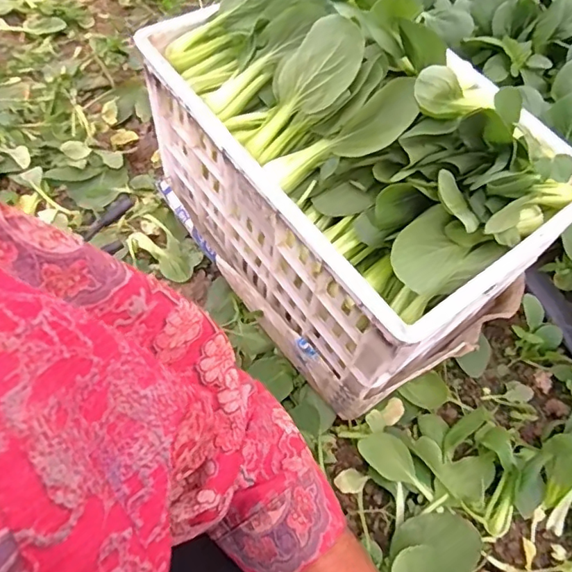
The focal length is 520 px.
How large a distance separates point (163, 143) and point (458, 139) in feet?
1.376

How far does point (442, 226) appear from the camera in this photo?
0.518 m

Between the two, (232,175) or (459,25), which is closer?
(232,175)

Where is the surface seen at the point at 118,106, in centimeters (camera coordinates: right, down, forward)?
(-31.8, -34.2, 97.8)

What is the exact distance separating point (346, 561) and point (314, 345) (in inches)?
15.63

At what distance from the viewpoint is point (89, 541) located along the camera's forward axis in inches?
4.15

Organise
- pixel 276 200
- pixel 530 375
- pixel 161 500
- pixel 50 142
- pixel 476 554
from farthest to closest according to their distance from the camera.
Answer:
pixel 50 142 > pixel 530 375 > pixel 476 554 > pixel 276 200 > pixel 161 500

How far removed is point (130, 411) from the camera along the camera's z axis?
12.7 centimetres

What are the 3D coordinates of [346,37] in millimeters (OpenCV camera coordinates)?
(63, -257, 519)

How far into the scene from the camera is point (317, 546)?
0.290 m

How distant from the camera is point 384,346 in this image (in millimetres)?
527

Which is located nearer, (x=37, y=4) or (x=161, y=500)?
(x=161, y=500)

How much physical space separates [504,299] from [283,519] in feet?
1.928

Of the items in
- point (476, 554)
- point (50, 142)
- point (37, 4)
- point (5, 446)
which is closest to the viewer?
point (5, 446)

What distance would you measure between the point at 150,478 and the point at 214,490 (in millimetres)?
75

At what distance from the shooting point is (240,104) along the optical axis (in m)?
0.594

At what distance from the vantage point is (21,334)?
10.1 centimetres

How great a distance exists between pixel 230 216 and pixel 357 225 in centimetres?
19.7

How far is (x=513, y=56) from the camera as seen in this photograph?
933 millimetres

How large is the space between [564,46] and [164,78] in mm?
749

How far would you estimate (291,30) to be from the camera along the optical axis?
567mm

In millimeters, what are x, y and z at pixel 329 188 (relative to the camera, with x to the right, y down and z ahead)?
(51, -115, 603)
